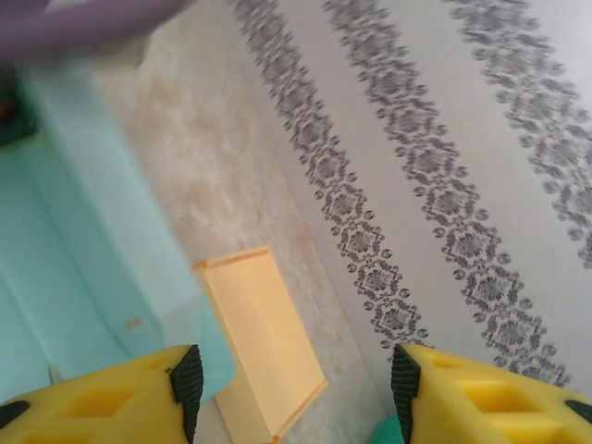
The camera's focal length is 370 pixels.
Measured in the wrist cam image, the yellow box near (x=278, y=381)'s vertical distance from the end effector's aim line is 178 millimeters down.
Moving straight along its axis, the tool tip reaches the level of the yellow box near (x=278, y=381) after 149 millimeters.
